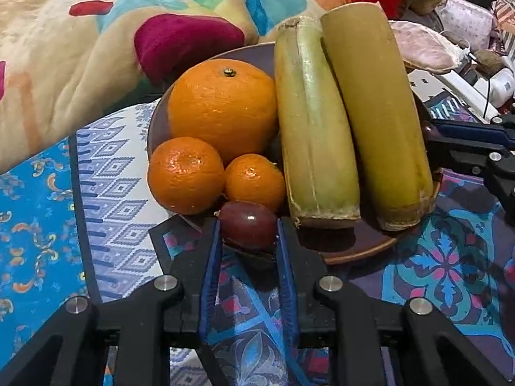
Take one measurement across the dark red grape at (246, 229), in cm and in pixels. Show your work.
True size ≈ 2.0 cm
Opposite edges: (245, 250), (248, 202)
Size in the image = sqrt((248 - 245)^2 + (250 - 202)^2) = 48 px
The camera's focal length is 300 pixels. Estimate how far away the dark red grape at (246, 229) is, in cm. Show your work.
Distance from the camera = focal length * true size / size in the image = 300 * 2.0 / 48 = 12.5 cm
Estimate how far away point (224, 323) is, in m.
0.125
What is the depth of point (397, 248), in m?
0.146
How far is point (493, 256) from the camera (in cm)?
13.6
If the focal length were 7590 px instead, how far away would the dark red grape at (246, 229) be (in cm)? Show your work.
Distance from the camera = focal length * true size / size in the image = 7590 * 2.0 / 48 = 316.2 cm
